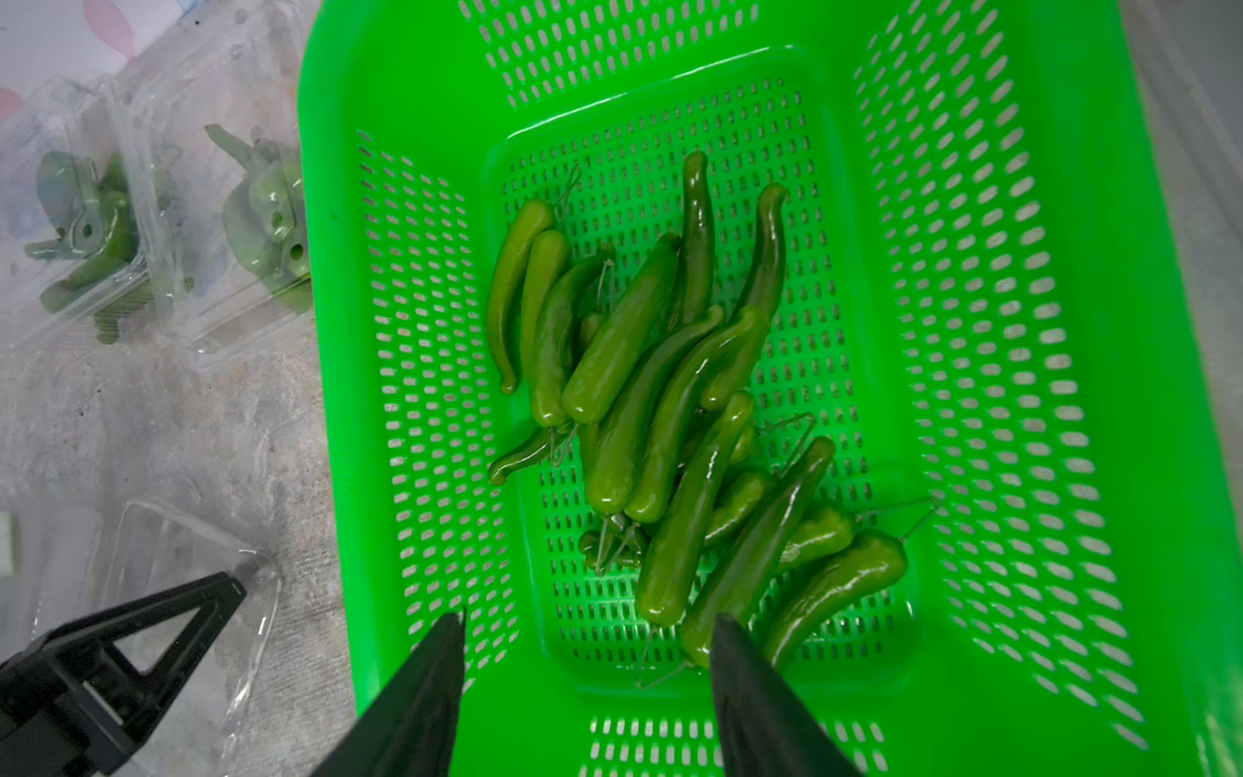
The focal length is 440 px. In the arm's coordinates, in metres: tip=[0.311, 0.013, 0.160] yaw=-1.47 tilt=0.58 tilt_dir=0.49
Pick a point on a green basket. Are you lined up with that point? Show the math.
Green basket: pixel (1075, 201)
Where the gripper would land: (659, 527)
Offset right in the picture ~ 0.124 m
Offset up in the picture ~ 0.103 m
Picture right, in the arm's axes = (cos(yaw), sin(yaw)) = (cos(-1.47), sin(-1.47)) = (0.101, -0.995)
Picture up, in the arm's axes = (-sin(yaw), cos(yaw)) = (0.995, 0.101)
Move = offset right * picture right + offset up * picture up = 0.124 * (0.101, -0.995) + 0.103 * (0.995, 0.101) = (0.115, -0.113) m
Goal = tip + move = (0.311, 0.013) + (0.115, -0.113) = (0.426, -0.100) m
Distance to move = sqrt(0.115**2 + (-0.113)**2) = 0.161 m
Lined up (within 0.02 m)? 0.161 >= 0.02, so no
